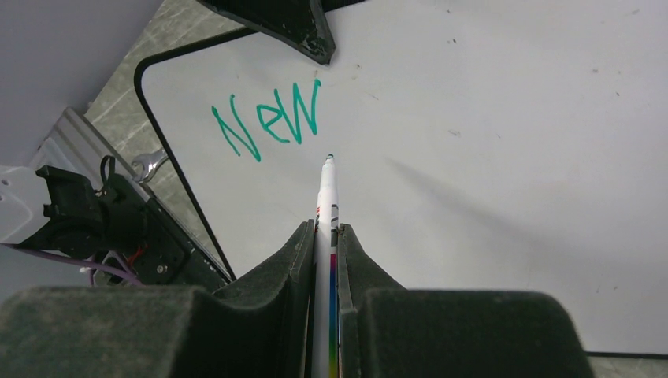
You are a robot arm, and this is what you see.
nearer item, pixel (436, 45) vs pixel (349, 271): Pixel (349, 271)
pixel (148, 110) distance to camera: 25.5 centimeters
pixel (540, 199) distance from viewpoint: 21.4 centimeters
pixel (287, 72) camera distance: 21.8 centimeters
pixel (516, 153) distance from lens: 20.6 centimeters
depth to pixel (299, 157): 24.7 centimeters
